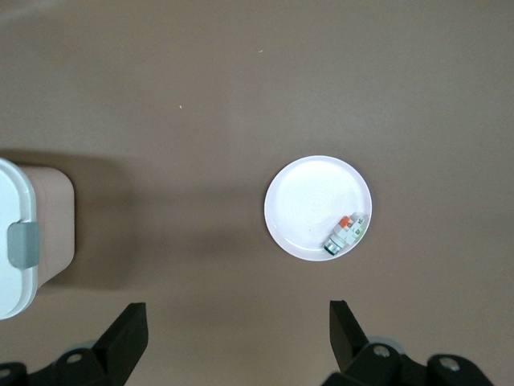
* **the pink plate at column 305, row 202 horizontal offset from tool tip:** 97 mm to the right
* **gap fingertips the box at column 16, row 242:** 417 mm
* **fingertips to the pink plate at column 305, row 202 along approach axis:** 389 mm
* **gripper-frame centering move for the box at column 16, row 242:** 322 mm to the left / 37 mm down
